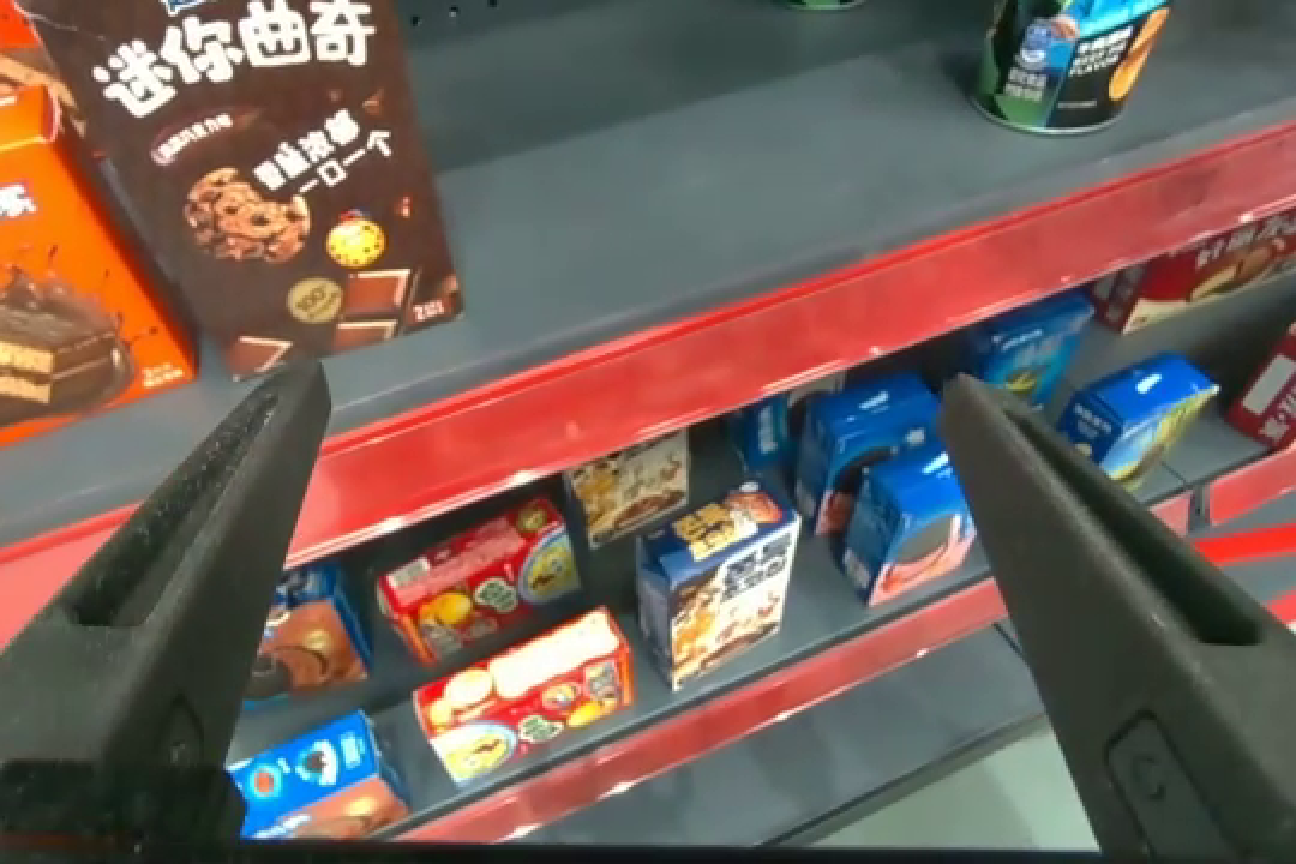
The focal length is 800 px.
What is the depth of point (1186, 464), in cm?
69.9
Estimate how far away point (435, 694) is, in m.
0.54
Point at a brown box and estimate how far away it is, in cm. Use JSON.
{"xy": [243, 94], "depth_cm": 20.7}
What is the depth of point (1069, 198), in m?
0.33
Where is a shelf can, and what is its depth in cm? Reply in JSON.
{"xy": [1069, 46], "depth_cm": 32.6}
